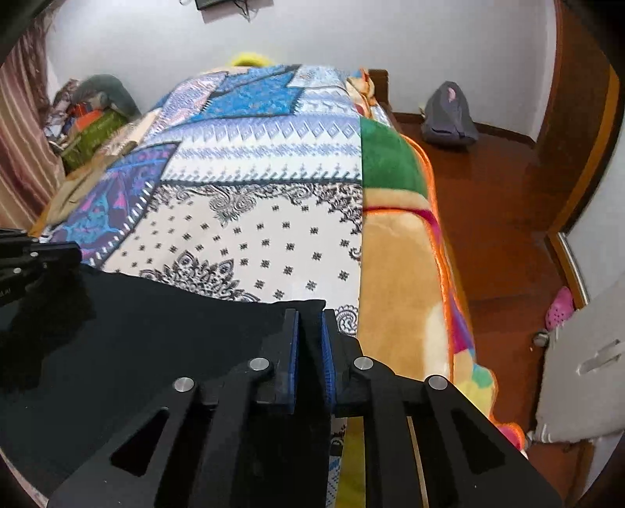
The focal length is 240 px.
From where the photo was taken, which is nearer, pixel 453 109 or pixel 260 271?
pixel 260 271

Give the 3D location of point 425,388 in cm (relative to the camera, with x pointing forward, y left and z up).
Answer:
(6.2, -3.9, -4.1)

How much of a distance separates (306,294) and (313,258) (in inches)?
1.20

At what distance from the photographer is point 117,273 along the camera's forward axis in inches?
6.77

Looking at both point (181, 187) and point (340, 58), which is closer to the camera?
point (181, 187)

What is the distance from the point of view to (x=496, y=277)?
2.168 ft

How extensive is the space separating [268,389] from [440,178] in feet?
3.850

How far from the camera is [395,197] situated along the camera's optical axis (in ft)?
0.742

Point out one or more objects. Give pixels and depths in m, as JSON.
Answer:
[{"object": "wooden floor", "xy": [508, 219], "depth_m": 0.792}, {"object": "pants", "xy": [137, 331], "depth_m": 0.134}, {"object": "grey backpack", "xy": [449, 113], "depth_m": 0.957}]

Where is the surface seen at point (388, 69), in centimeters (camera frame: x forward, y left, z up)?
(103.9, -49.6, 112.2)

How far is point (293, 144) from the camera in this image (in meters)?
0.254

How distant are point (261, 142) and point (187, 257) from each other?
0.529 ft

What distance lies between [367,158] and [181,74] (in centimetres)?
160.5

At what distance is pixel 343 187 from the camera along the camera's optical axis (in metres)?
0.221

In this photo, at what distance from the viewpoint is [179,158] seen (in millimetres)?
262

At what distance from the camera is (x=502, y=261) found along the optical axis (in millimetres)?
688

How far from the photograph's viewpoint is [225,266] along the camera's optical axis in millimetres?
188

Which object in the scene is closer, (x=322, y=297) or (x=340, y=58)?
(x=322, y=297)
